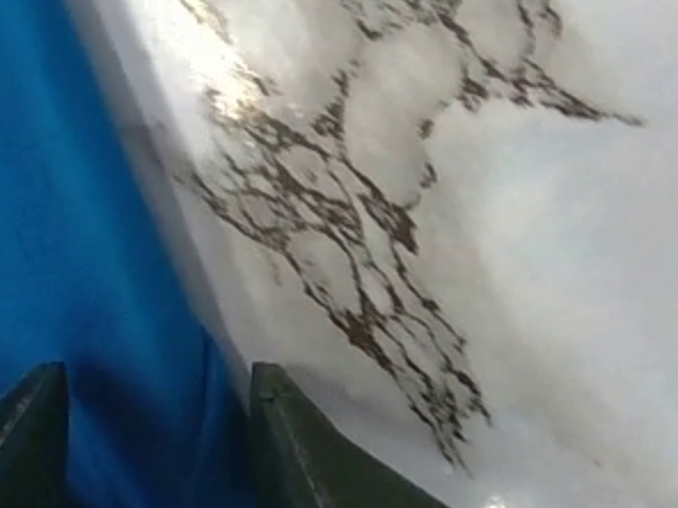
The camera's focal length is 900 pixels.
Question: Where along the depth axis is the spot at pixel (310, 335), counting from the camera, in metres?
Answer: 0.148 m

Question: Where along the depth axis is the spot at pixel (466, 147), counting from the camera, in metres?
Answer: 0.133 m

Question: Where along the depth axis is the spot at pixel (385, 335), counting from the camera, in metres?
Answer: 0.144 m

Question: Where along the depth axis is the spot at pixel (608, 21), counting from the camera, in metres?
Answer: 0.123 m

